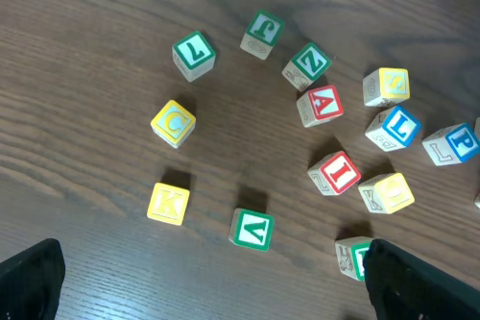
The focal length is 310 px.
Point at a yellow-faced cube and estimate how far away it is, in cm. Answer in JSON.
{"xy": [169, 196], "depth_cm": 26.3}
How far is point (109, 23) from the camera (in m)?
0.32
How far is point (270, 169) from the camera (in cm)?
30.5
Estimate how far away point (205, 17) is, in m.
0.33
